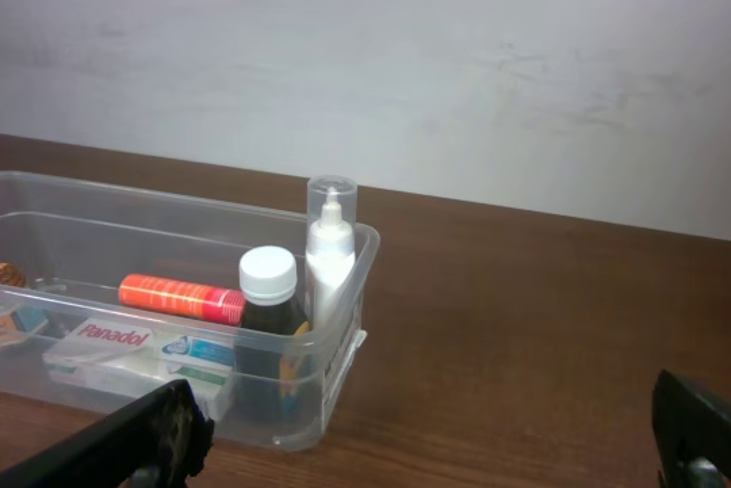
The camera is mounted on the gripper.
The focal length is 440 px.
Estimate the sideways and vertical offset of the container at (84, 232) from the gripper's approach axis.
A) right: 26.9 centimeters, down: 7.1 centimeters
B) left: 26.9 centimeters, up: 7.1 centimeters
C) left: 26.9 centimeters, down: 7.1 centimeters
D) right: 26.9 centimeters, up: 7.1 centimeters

C

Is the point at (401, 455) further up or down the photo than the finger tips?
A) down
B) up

A

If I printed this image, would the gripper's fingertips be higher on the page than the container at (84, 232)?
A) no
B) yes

A

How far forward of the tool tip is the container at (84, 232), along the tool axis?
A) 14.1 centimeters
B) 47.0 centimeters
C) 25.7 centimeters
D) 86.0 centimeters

C

